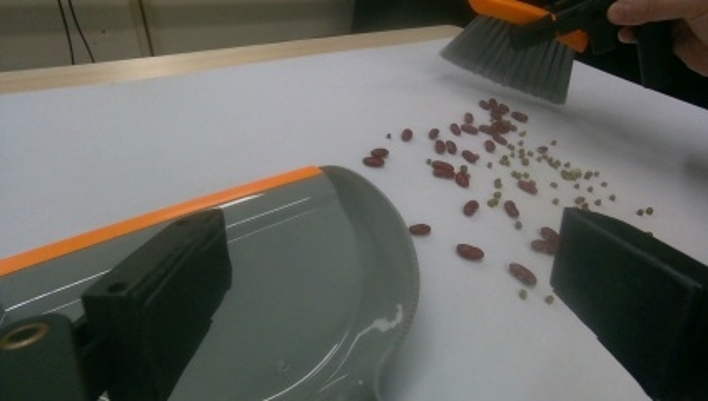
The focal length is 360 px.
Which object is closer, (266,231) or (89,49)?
(266,231)

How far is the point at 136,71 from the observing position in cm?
37.4

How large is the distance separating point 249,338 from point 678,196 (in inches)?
14.01

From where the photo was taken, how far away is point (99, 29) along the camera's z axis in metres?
1.14

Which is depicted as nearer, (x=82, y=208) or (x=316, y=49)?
(x=82, y=208)

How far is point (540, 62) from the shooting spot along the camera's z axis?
1.240 ft

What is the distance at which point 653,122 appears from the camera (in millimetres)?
413

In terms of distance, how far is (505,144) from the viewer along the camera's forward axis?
327 millimetres

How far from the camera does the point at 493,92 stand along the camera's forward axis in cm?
41.4

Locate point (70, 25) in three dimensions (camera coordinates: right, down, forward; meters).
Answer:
(-0.840, -0.518, 1.066)

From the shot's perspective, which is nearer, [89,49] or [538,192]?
[538,192]

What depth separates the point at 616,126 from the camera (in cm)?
39.3

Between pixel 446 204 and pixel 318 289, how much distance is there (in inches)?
4.52

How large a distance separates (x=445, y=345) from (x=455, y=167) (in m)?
0.15

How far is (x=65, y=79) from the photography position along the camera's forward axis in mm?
342

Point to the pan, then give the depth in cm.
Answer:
(318,276), 19.1 cm

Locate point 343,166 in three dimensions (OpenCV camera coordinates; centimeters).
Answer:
(-0.8, -2.6, 27.0)

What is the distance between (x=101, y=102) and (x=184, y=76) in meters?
0.08
